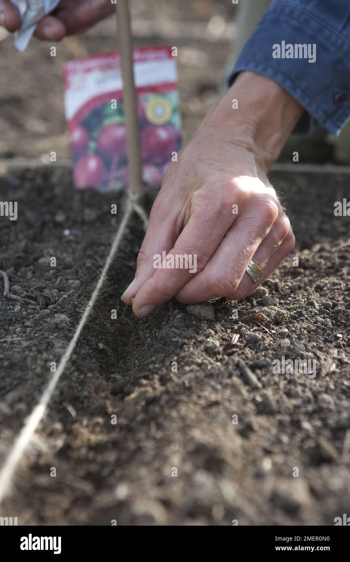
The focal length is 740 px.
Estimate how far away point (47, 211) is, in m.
0.65
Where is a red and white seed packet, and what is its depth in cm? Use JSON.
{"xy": [109, 117], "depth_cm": 68.3}
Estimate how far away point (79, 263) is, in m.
0.55
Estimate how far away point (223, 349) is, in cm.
45.6
